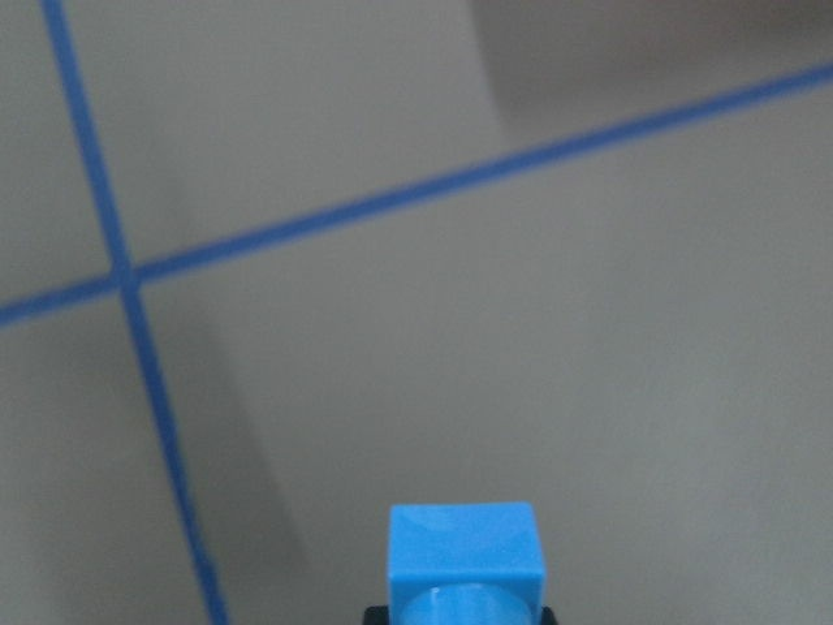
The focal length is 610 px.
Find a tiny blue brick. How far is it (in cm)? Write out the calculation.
Location: (461, 543)
Edges: (388, 564), (543, 562)
Apparent size = √((543 - 388)² + (564 - 562)²) = 155 px
Actual size ≈ 3.2 cm
Depth = focal length × actual size / apparent size = 610 × 3.2 / 155 = 12.6 cm
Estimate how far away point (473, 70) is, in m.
0.312
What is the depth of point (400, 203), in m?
0.310
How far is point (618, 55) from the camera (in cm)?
31.6
